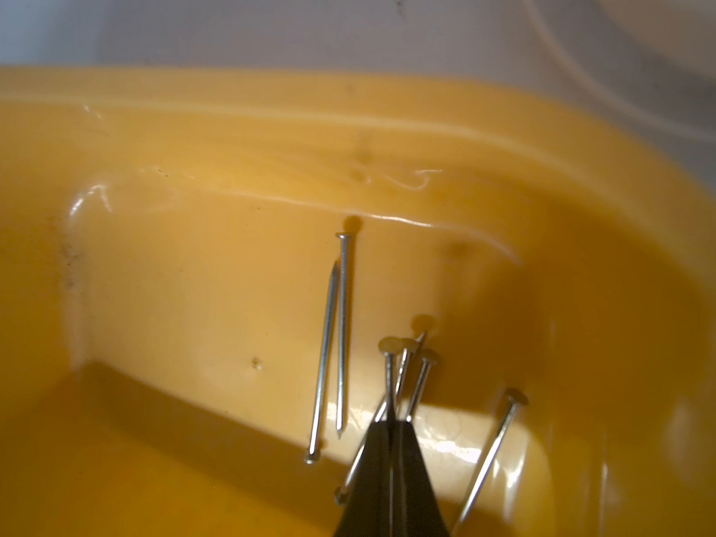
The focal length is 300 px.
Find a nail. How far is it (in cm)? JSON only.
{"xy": [313, 455], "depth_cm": 12.3}
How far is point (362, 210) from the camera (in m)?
0.101
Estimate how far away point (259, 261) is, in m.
0.116
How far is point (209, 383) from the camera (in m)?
0.134
